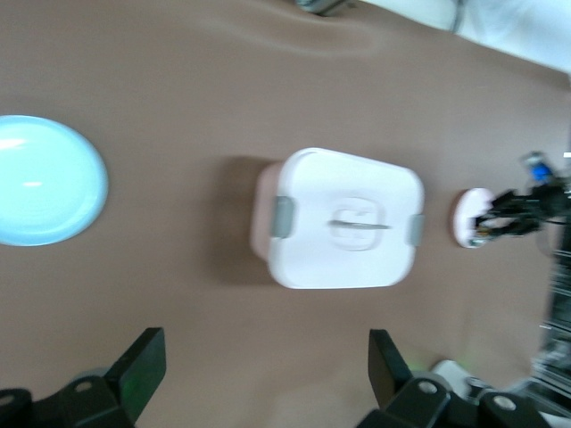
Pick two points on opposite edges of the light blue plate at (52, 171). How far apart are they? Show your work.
Actual size ≈ 17.8 cm
Opposite edges: (53, 121), (53, 242)
Size in the image = 242 - 121 = 121 px
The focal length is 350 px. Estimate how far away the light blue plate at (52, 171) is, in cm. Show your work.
Distance from the camera = focal length · actual size / size in the image = 350 · 17.8 / 121 = 51.5 cm
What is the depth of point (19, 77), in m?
0.483
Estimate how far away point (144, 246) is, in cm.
59.8
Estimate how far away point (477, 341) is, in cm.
118.4
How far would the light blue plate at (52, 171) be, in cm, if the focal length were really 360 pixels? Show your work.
Distance from the camera = focal length · actual size / size in the image = 360 · 17.8 / 121 = 53.0 cm
